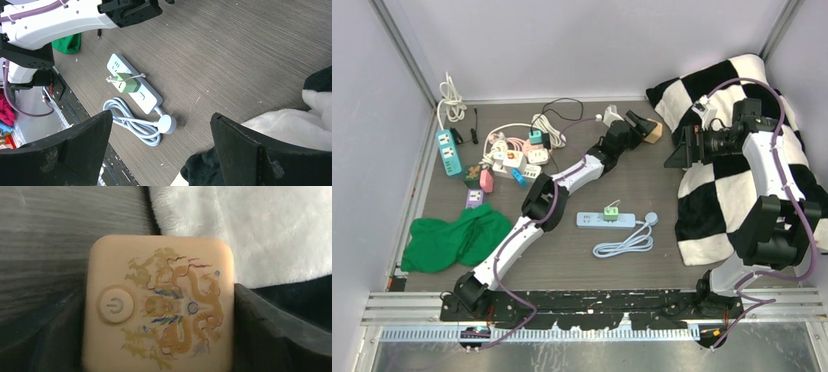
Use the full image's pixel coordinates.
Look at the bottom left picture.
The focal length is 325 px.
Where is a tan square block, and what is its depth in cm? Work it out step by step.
Pixel: (159, 309)
Edges: (85, 308), (232, 314)
Size in the image = sqrt((232 - 85)**2 + (314 - 308)**2) = 147 px
True size ~ 5.2 cm
Depth = focal length * true size / size in the image = 325 * 5.2 / 147 = 11.5 cm
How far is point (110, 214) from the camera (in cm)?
17.3
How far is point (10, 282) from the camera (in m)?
0.111
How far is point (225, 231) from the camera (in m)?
0.216
